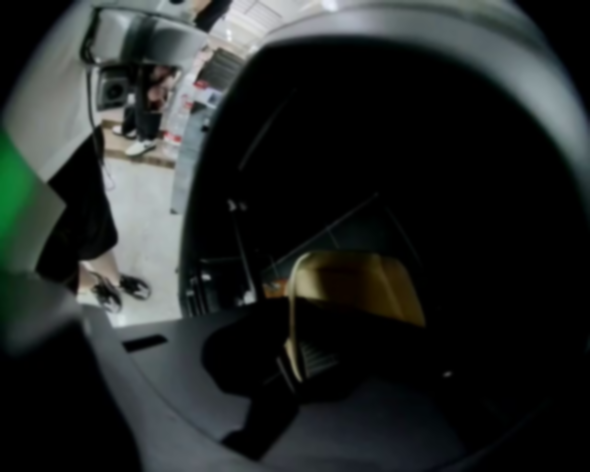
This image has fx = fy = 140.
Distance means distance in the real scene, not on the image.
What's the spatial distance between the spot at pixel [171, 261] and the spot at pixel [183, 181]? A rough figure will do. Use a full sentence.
In the real scene, the spot at pixel [171, 261] and the spot at pixel [183, 181] are separated by 508 mm, point to point.
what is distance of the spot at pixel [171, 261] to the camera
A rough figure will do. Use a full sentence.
In camera coordinates, the spot at pixel [171, 261] has a depth of 711 mm.
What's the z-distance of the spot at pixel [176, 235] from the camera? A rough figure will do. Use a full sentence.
Relative to the camera, the spot at pixel [176, 235] sits at a depth of 787 mm.
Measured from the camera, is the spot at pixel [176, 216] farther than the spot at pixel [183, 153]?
Yep
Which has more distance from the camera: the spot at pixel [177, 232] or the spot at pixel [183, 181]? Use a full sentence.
From the camera's viewpoint, the farther of the spot at pixel [183, 181] and the spot at pixel [177, 232] is the spot at pixel [177, 232].
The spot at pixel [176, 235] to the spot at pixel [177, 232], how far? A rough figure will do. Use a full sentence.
The segment joining the spot at pixel [176, 235] and the spot at pixel [177, 232] has a length of 22 mm.
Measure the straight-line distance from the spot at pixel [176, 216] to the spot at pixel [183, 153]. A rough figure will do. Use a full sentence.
distance from the spot at pixel [176, 216] to the spot at pixel [183, 153] is roughly 507 mm
